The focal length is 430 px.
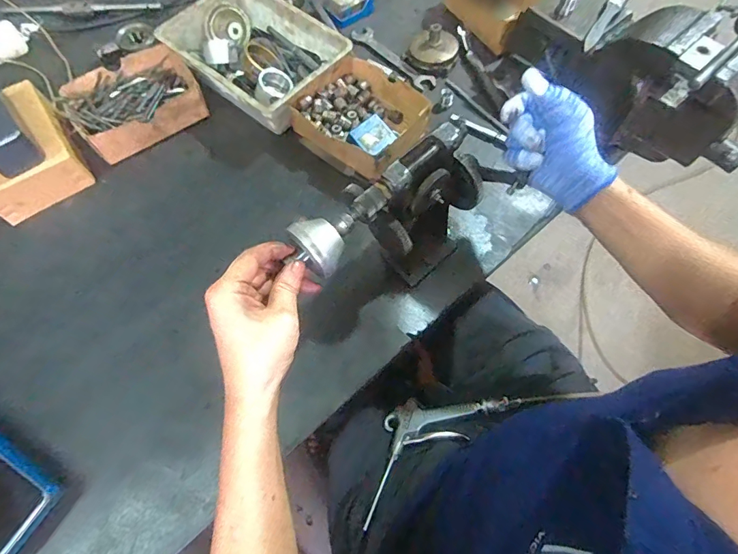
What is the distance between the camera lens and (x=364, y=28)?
0.71 metres

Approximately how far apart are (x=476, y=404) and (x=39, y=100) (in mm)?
722

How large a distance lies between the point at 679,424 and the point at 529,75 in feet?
1.02

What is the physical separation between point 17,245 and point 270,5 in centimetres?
50.0

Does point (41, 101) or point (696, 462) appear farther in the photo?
point (41, 101)

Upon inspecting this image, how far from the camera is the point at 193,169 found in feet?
1.98

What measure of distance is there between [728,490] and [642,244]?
290 millimetres

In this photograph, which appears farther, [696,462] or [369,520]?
[369,520]

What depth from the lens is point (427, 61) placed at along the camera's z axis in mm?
660

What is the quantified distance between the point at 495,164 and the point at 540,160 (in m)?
0.16

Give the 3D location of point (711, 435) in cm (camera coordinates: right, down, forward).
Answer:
(16.7, 7.7, 20.8)

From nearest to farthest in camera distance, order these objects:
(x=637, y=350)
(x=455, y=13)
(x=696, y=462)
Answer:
(x=696, y=462) < (x=455, y=13) < (x=637, y=350)

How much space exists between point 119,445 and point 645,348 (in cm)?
111.9

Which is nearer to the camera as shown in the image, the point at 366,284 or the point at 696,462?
the point at 696,462

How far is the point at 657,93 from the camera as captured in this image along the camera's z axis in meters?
0.53

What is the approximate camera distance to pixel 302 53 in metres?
0.65

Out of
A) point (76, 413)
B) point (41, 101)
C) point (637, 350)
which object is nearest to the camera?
point (76, 413)

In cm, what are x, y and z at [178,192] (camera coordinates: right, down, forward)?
(-26.4, -11.7, 59.2)

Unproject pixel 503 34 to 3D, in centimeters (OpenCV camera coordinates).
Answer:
(21.3, -38.1, 67.0)

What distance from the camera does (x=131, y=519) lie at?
420 mm

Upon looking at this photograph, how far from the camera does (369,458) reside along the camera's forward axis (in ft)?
1.81

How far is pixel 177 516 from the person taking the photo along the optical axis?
16.50 inches

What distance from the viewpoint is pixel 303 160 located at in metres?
0.61
